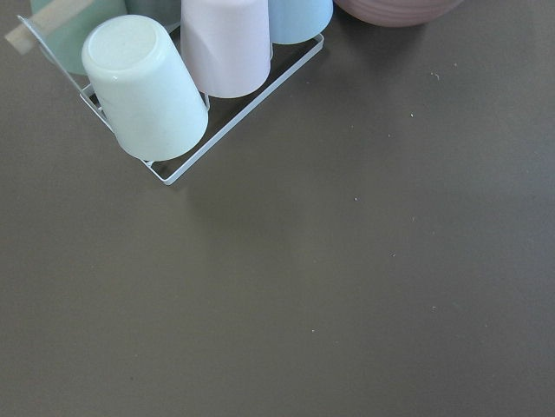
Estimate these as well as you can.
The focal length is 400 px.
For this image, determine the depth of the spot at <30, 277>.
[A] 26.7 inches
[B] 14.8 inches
B
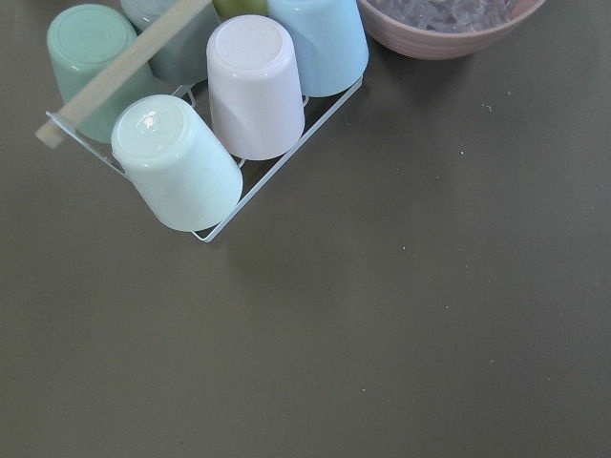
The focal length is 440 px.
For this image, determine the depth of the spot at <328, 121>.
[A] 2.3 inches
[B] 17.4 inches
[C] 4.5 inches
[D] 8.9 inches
B
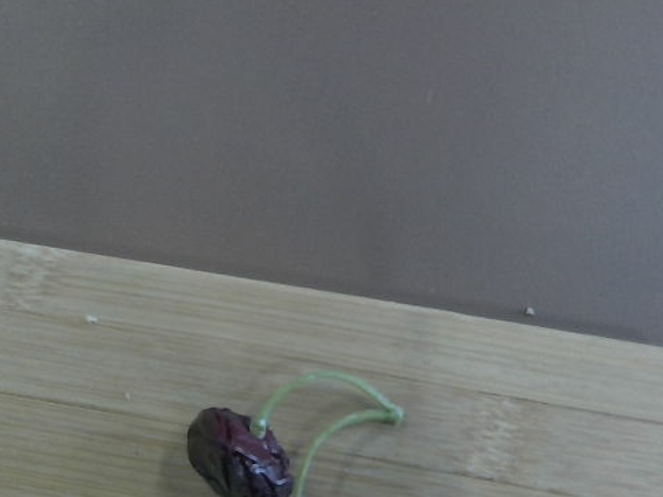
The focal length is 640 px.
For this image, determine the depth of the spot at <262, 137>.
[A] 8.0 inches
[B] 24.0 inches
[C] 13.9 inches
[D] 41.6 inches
A
